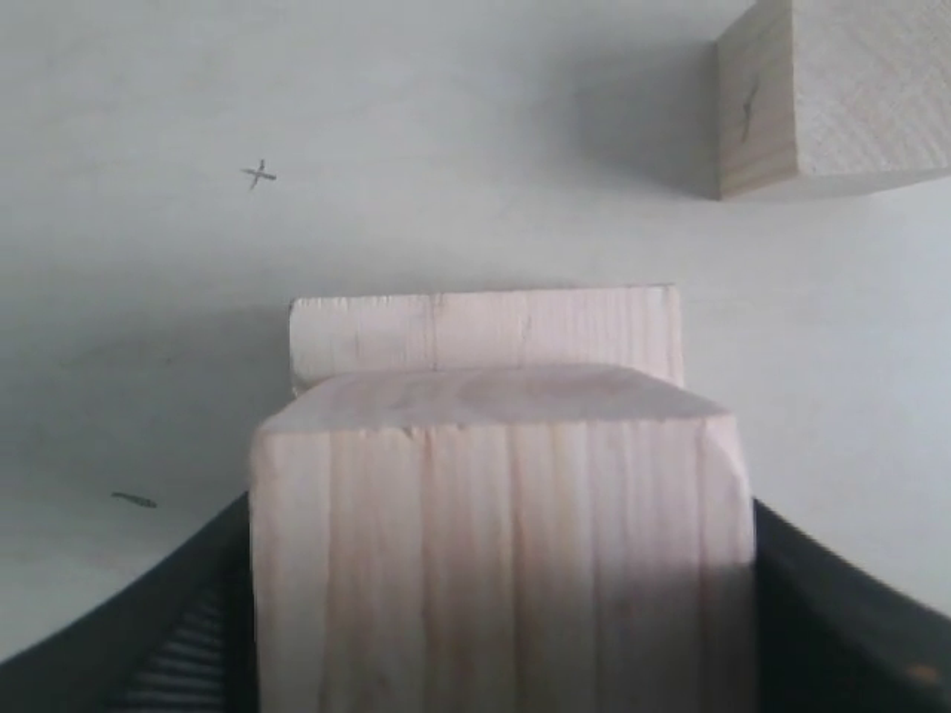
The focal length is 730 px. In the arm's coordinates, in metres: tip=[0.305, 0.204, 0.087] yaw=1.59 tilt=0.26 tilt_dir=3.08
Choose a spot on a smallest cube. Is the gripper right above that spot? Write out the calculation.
Smallest cube: pixel (837, 85)
Where the gripper would land: (482, 533)
Error right in the picture ≈ 0.085 m
Error up in the picture ≈ 0.087 m
Picture right, in the arm's axes = (cos(yaw), sin(yaw)) = (cos(1.59), sin(1.59)) = (-0.019, 1.000)
Picture up, in the arm's axes = (-sin(yaw), cos(yaw)) = (-1.000, -0.019)
Move = error right × picture right + error up × picture up = 0.085 × (-0.019, 1.000) + 0.087 × (-1.000, -0.019) = (-0.089, 0.083) m
New position = tip + move = (0.305, 0.204) + (-0.089, 0.083) = (0.216, 0.287) m
Distance to move = √((-0.089)² + 0.083²) = 0.122 m
Lined up (within 0.02 m)? 0.122 ≥ 0.02, so no
